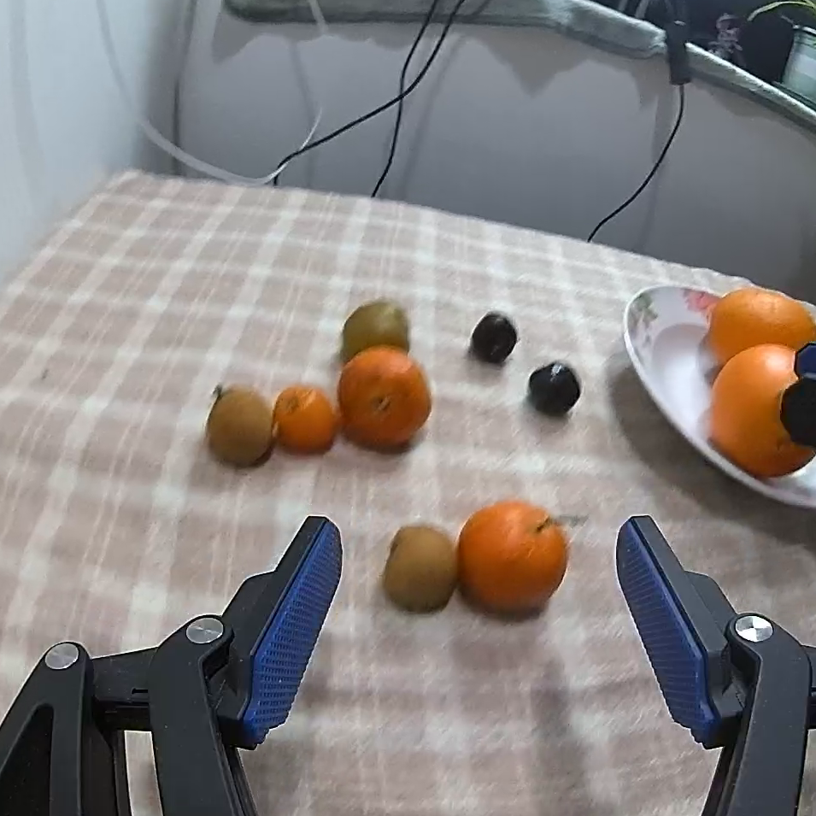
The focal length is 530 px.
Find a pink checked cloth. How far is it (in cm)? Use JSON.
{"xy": [147, 333], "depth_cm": 22.1}
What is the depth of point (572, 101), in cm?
47.7
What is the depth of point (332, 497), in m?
0.188
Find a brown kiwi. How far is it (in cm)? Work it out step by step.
Location: (419, 567)
Opposite edges: (386, 559), (457, 579)
Apparent size = sqrt((457 - 386)^2 + (579 - 559)^2) = 74 px
Real size ≈ 2.4 cm
Distance from the camera = focal length * real size / apparent size = 530 * 2.4 / 74 = 17.2 cm
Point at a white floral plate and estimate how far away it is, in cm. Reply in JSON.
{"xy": [660, 352], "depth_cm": 29.6}
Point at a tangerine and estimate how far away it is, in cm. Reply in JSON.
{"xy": [514, 554], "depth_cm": 15.8}
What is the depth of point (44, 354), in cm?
19.1
